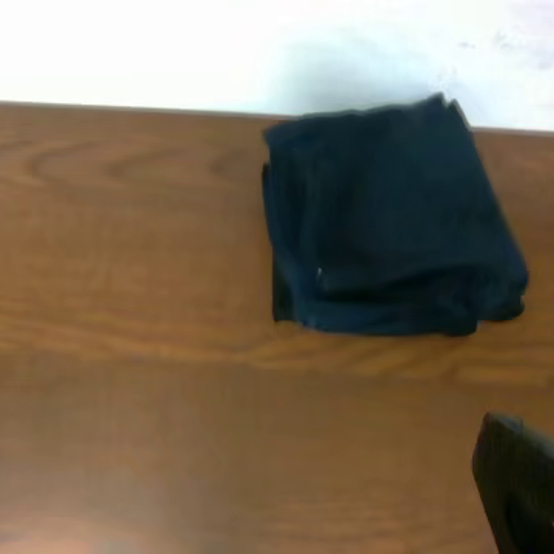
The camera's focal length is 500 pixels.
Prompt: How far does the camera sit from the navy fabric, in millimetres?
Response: 504 mm

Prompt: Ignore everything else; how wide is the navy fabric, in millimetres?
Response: 259 mm

